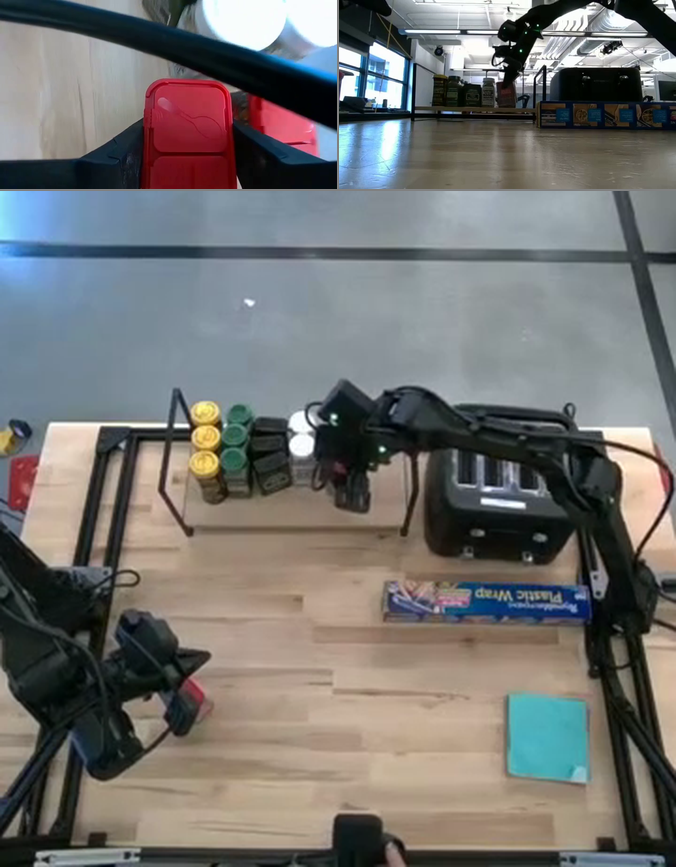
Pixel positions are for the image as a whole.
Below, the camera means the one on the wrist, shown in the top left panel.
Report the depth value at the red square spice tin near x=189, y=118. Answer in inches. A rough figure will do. 3 in from the camera.
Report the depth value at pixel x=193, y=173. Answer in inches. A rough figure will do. 3 in from the camera.
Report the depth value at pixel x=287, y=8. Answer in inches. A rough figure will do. 4 in from the camera.
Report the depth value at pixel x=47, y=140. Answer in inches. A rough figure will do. 8 in from the camera.
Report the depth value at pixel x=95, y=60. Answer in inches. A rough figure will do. 9 in from the camera.
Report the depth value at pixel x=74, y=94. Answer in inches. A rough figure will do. 8 in from the camera.
